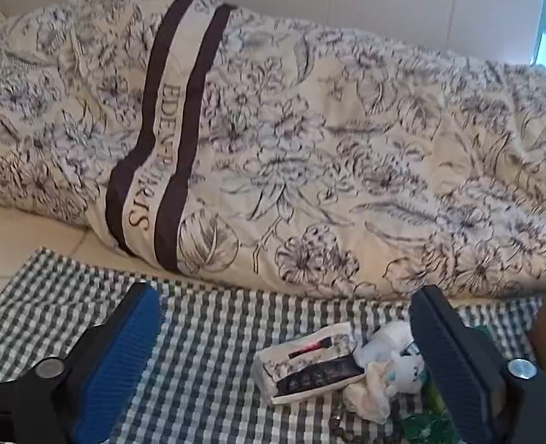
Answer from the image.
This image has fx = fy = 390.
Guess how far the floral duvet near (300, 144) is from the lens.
around 71.7cm
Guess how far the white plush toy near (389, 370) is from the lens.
around 41.7cm
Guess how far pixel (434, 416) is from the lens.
around 38.1cm
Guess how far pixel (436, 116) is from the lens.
around 69.6cm
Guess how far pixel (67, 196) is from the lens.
around 57.2cm
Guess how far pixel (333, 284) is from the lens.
around 54.2cm
